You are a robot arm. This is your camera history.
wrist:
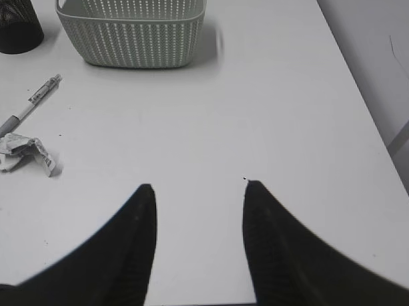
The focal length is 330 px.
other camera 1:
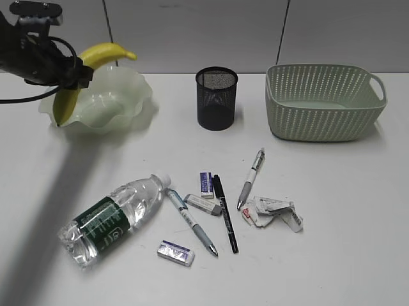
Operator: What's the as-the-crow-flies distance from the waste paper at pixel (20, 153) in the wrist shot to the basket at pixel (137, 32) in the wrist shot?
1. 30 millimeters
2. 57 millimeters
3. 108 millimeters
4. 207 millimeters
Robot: 4
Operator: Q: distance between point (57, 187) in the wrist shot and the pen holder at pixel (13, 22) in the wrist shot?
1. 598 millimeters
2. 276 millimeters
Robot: 2
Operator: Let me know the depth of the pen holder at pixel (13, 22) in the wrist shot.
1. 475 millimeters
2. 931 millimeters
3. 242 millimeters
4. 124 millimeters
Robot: 1
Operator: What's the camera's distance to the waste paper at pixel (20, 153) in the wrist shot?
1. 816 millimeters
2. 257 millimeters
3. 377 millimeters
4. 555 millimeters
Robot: 3
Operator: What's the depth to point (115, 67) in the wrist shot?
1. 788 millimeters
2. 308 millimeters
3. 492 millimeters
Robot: 3
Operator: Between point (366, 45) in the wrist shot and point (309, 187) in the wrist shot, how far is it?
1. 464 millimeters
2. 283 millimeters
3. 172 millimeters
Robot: 2
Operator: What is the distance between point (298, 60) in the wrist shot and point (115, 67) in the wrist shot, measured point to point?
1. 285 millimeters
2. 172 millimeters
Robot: 1
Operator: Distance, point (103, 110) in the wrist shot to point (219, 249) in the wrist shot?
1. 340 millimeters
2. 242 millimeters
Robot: 2
